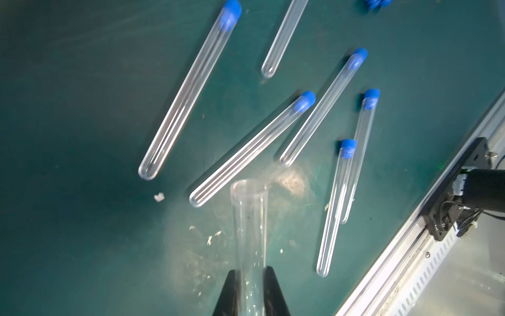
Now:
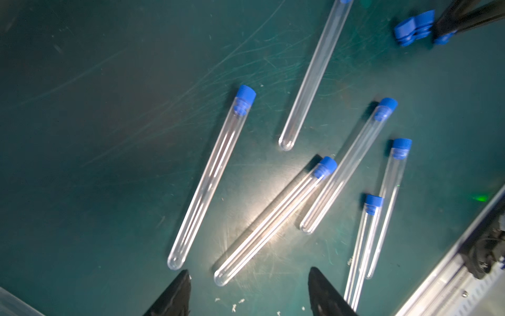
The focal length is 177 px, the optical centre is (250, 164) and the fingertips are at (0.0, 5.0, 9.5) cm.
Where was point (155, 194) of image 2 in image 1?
[132, 95]
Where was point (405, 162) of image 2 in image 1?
[374, 112]
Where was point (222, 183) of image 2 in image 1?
[203, 97]
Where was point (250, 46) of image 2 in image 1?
out of view
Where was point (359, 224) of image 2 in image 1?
[335, 169]
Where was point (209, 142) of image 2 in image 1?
[192, 53]
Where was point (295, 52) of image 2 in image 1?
out of view
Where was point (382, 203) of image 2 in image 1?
[355, 150]
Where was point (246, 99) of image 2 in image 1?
[233, 12]
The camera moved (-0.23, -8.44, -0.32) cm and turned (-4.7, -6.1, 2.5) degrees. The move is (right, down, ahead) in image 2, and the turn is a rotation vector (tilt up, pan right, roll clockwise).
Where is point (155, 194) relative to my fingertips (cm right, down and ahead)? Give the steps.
Same point in image 1: (132, 95)
Lens distortion: small
With the camera's turn undone = (132, 95) rotated by (4.7, 6.1, -2.5) degrees = (151, 87)
Shift in y = 87 − 194 = -107 px
Pixels from centre = 87 − 164 = -77 px
Depth = (focal length × move down − pixels from centre × move ahead) / shift = (177 × (-8.44) − (-77) × (-0.32)) / (-107) = (-1493.88 − 24.64) / (-107) = -1518.52 / (-107) = 14.2 cm
Right of the camera = (x − centre x) × depth / focal length = (155 − 250) × 14.2 / 177 = -7.6 cm
Down from the camera = (y − centre y) × depth / focal length = (194 − 164) × 14.2 / 177 = 2.4 cm
From the fingertips = (right, down, depth) − fingertips = (-7.6, 2.4, 14.2) − (0.0, 5.0, 9.5) = (-7.6, -2.6, 4.7) cm
Would the fingertips close on that exact spot? no
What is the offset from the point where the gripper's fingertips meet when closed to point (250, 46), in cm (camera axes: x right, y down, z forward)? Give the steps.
Same point in image 1: out of view, so can't triangulate
Depth ≈ 15.3 cm
Right of the camera ≈ 0.0 cm
Down from the camera ≈ -9.6 cm
From the fingertips = (right, down, depth) − fingertips = (0.0, -9.6, 15.3) − (0.0, 5.0, 9.5) = (0.0, -14.6, 5.8) cm
Would the fingertips close on that exact spot? no
